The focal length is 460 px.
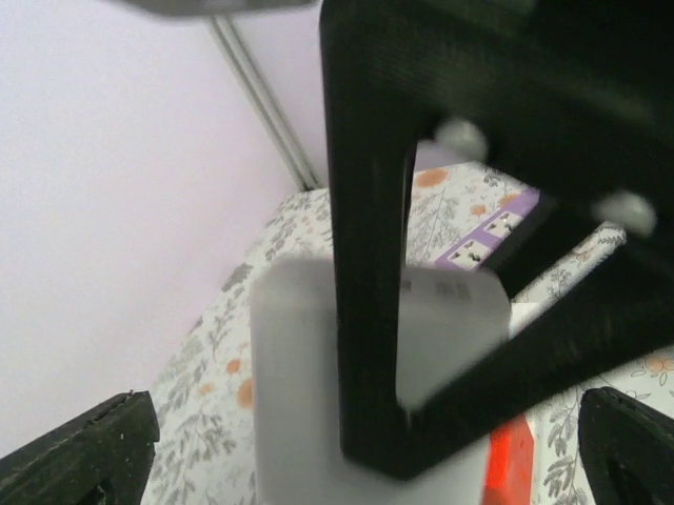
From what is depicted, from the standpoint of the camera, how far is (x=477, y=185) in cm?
56.9

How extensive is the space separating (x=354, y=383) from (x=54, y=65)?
1.796 feet

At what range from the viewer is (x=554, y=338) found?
2.50 inches

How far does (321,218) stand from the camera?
0.683 metres

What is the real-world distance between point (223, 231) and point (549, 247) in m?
0.603

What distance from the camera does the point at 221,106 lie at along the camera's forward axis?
67.8 cm

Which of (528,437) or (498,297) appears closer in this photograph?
(498,297)

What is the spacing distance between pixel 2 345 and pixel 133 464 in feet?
1.426

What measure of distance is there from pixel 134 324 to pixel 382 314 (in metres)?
0.536

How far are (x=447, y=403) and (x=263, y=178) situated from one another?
700 mm

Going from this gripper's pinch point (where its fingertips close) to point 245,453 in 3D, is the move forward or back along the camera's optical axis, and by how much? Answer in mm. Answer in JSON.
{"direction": "forward", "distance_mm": 318}

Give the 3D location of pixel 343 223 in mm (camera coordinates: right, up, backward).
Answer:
(1, 4, -60)

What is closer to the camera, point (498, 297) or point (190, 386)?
point (498, 297)

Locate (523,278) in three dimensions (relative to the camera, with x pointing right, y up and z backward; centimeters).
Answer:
(4.5, -0.6, -10.8)

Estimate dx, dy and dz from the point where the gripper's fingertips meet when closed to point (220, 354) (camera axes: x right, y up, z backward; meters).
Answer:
(-0.142, -0.086, -0.448)

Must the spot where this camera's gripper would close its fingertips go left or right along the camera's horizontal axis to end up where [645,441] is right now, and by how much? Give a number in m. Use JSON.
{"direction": "right", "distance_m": 0.044}

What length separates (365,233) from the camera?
0.060 metres

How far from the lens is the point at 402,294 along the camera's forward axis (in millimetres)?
82

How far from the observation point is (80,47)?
50.6 cm

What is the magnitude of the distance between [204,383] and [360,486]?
0.458 meters

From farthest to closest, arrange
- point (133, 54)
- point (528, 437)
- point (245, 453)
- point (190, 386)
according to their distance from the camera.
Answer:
point (133, 54) → point (190, 386) → point (245, 453) → point (528, 437)

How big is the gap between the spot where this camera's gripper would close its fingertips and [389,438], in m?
0.016

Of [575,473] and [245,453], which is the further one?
[245,453]

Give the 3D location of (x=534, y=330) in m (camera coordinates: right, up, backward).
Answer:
(0.029, -0.012, -0.066)

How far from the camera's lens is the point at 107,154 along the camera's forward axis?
52.6 centimetres

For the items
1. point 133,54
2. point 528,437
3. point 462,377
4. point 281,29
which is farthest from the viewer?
point 281,29

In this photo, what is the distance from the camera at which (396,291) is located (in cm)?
6.5
